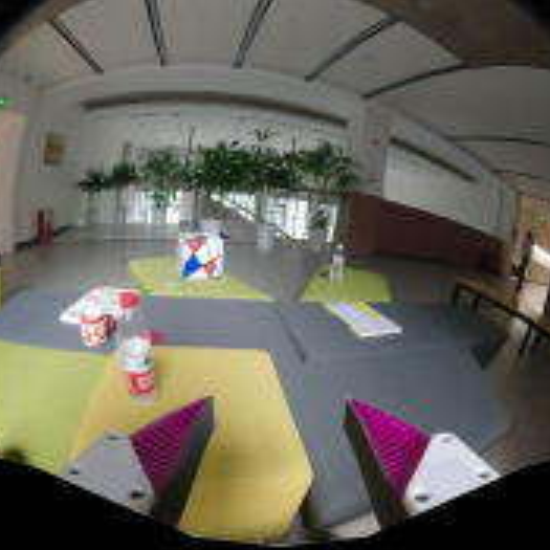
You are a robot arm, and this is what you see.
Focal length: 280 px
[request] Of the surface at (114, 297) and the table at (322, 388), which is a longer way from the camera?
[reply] the surface at (114, 297)
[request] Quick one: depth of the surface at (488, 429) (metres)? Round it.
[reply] 0.48 metres
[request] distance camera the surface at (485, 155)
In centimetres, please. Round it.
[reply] 468 centimetres
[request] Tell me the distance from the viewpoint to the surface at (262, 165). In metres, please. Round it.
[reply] 4.13 metres
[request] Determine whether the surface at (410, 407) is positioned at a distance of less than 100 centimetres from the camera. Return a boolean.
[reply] true
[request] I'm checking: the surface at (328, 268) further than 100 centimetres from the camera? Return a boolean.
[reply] true
